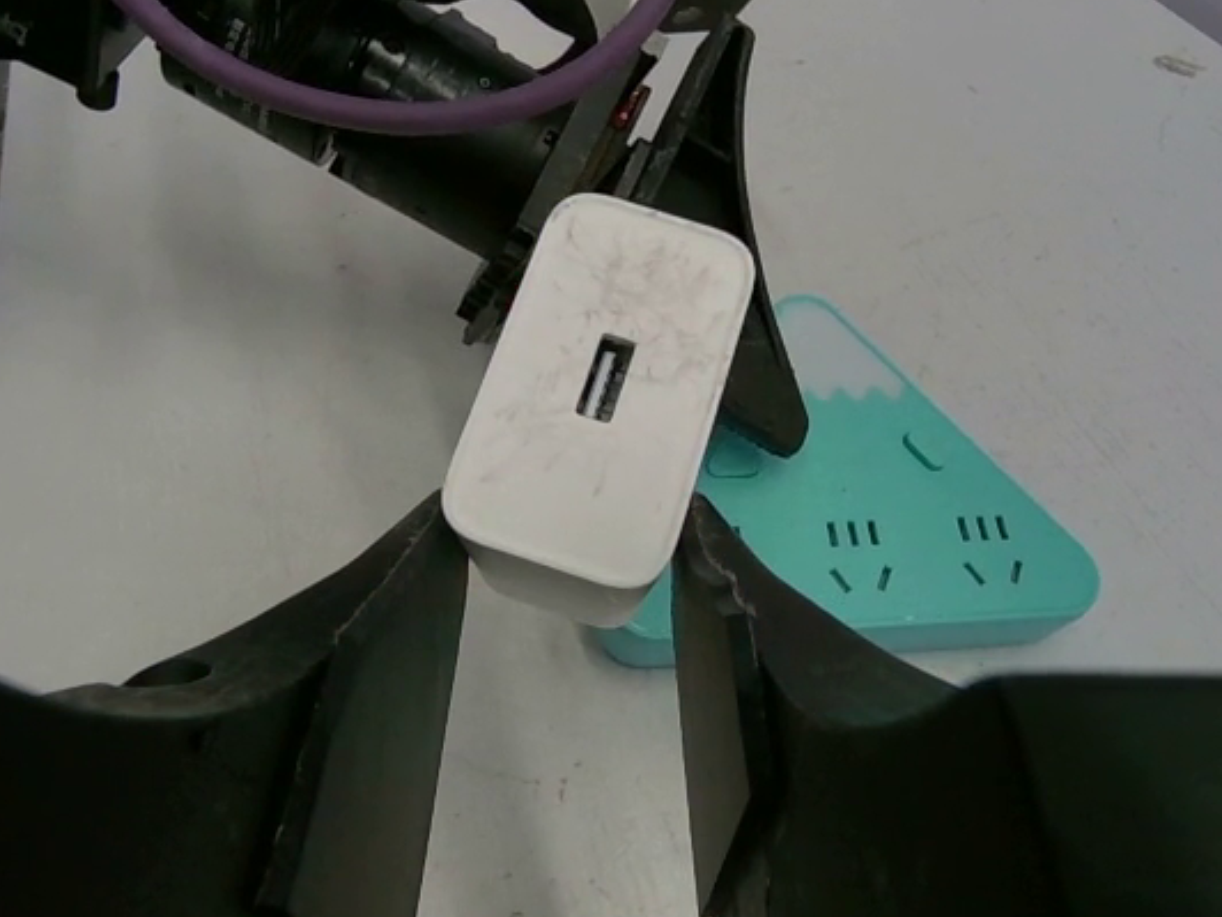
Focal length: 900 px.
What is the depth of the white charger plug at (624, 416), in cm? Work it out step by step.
Real size ≈ 3.1 cm
Edge pixels: (489, 369), (705, 445)
Size in pixels = √((705 − 489)² + (445 − 369)²) = 229 px
Distance from the camera = focal length × real size / size in pixels = 900 × 3.1 / 229 = 12.2 cm
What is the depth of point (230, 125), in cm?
43.1
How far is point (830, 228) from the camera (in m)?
0.417
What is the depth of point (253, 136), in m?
0.426
